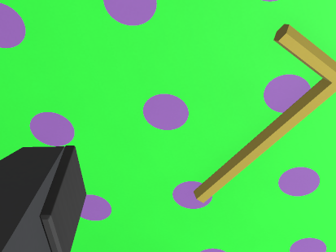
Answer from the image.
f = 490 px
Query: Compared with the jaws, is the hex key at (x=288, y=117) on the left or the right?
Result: Right
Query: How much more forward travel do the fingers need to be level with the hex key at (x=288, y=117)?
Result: 5.3 centimetres
